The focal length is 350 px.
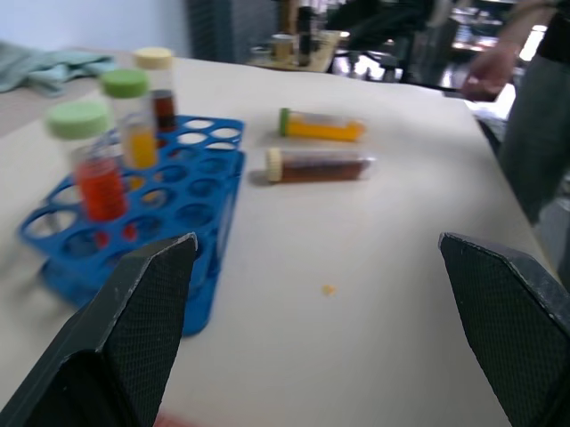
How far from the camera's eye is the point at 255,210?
33.4cm

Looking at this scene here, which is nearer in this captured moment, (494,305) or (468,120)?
(494,305)

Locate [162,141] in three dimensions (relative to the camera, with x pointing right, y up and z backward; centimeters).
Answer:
(-12.0, 7.2, -34.8)

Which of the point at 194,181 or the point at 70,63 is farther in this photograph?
the point at 70,63

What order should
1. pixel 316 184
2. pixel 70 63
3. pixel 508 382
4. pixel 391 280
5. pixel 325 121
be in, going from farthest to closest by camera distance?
pixel 70 63
pixel 325 121
pixel 316 184
pixel 391 280
pixel 508 382

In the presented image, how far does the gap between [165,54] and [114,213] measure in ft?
0.54

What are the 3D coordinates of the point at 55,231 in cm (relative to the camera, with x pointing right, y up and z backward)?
(-16.5, -1.3, -25.3)

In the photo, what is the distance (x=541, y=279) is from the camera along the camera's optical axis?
67 millimetres

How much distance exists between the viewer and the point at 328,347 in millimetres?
221

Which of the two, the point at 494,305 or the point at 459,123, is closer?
the point at 494,305

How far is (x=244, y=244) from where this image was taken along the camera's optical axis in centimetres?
29.6

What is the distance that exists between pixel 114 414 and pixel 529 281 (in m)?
0.08

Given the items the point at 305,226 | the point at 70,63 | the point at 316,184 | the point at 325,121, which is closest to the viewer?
the point at 305,226

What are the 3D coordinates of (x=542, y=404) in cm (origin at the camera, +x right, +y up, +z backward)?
(4.6, -3.4, -6.2)

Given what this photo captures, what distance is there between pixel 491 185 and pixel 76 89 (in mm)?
629

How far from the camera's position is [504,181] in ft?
1.35

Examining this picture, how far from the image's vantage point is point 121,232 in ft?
0.77

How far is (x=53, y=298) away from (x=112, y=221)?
0.220 feet

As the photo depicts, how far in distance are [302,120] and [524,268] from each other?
0.41 metres

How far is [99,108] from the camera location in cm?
21.2

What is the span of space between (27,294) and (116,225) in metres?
0.08

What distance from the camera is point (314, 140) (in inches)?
18.23

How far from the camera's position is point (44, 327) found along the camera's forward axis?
0.728ft
